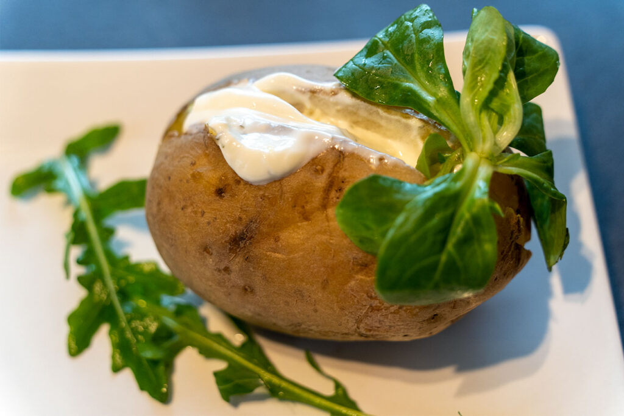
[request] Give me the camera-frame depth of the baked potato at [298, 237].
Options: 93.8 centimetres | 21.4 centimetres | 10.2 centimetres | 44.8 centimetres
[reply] 21.4 centimetres
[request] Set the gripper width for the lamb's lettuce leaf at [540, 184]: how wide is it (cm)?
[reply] 1.6 centimetres
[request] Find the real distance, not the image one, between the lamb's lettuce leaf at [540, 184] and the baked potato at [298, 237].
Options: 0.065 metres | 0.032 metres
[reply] 0.065 metres
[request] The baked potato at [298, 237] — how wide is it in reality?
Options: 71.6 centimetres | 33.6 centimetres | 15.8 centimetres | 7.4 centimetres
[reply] 7.4 centimetres
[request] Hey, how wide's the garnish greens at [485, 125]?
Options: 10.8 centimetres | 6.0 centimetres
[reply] 6.0 centimetres
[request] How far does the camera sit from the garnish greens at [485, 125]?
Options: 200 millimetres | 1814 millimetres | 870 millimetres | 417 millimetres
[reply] 200 millimetres
